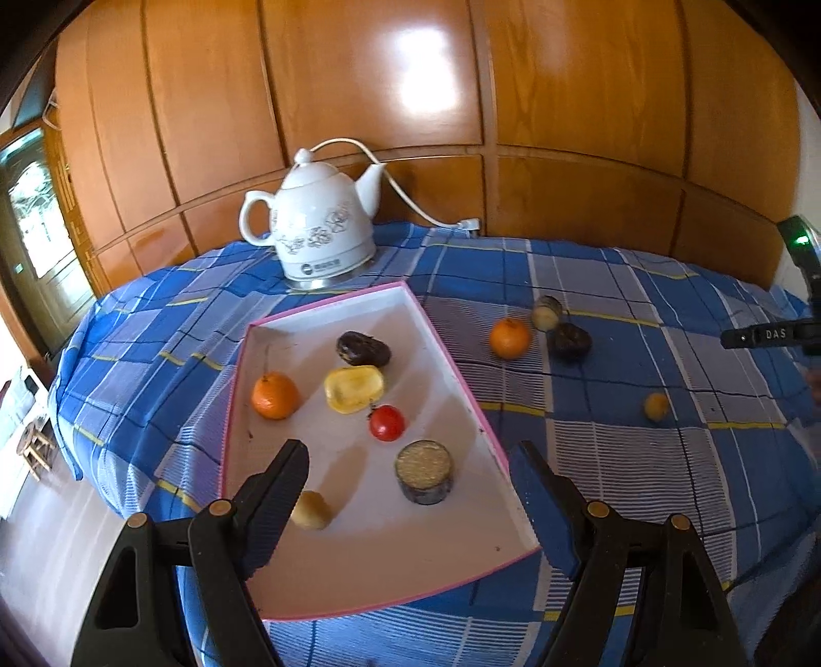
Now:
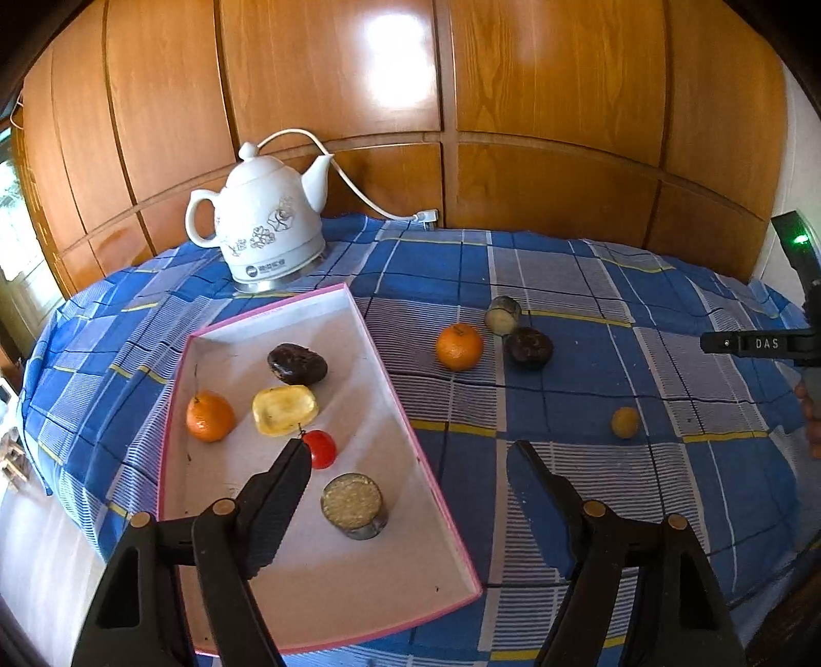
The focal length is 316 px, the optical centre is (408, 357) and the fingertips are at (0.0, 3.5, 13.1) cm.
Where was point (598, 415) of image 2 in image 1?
[632, 401]
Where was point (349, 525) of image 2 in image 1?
[422, 485]
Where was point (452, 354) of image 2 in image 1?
[505, 343]
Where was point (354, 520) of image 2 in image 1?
[427, 481]
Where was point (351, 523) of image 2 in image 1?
[424, 483]
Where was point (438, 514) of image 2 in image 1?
[499, 479]
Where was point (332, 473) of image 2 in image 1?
[402, 443]
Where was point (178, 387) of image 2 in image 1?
[241, 369]
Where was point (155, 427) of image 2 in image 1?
[214, 407]
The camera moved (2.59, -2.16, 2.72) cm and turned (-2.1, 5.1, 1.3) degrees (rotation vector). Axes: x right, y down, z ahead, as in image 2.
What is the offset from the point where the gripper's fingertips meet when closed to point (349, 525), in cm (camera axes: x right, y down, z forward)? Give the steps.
Same point in image 1: (422, 485)
Lens distortion: too large to triangulate
Depth by eye: about 15.0 cm
Right of the camera: about -3.1 cm
Down from the camera: about 8.9 cm
From the fingertips = (right, down, depth) - fingertips = (-3.1, 8.9, 15.0) - (0.0, 3.5, 13.1) = (-3.1, 5.4, 1.9) cm
Between the fingers? no
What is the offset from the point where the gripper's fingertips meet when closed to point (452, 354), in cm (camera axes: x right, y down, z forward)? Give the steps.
Same point in image 1: (505, 343)
Lens distortion: small
Corrected for the turn = (505, 343) rotated by (2.1, -5.1, -1.3) degrees = (475, 330)
Parallax in y = 330 - 354 = -24 px
Pixels from centre = 330 - 357 = -27 px
Depth = (focal length * move down - pixels from centre * move ahead) / parallax = (316 * (-2.16) - (-27) * 2.72) / (-24) = (-682.56 - (-73.44)) / (-24) = -609.12 / (-24) = 25.4 cm
Right of the camera = (x - centre x) * depth / focal length = (452 - 408) * 25.4 / 316 = 3.5 cm
Down from the camera = (y - centre y) * depth / focal length = (354 - 357) * 25.4 / 316 = -0.2 cm
From the fingertips = (right, down, depth) - fingertips = (3.5, -0.2, 25.4) - (0.0, 3.5, 13.1) = (3.5, -3.7, 12.3) cm
Between the fingers? no
